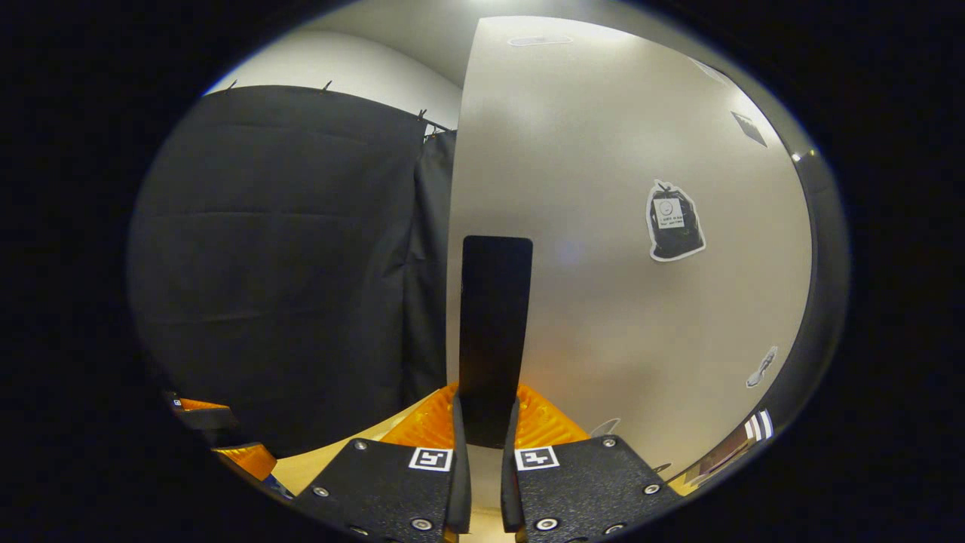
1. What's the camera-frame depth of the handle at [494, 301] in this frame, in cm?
It's 11.9 centimeters away.
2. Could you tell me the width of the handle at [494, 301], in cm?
About 3.4 centimeters across.
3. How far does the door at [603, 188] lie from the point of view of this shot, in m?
The camera is 0.143 meters from the door at [603, 188].
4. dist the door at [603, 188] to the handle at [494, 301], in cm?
About 11.8 centimeters, straight-line.
